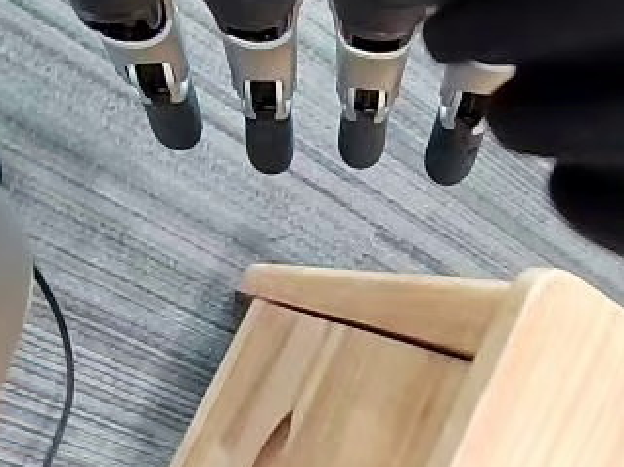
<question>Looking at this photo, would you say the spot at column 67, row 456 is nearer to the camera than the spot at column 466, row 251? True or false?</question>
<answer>true</answer>
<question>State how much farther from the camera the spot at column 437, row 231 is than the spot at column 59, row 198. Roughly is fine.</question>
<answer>5in</answer>
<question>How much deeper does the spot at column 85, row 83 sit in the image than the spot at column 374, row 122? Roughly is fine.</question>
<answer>16in</answer>
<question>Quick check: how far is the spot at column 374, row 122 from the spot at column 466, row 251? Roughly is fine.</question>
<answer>22in</answer>
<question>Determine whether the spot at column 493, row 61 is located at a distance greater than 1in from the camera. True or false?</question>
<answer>true</answer>
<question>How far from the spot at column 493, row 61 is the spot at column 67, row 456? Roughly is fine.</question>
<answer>24in</answer>
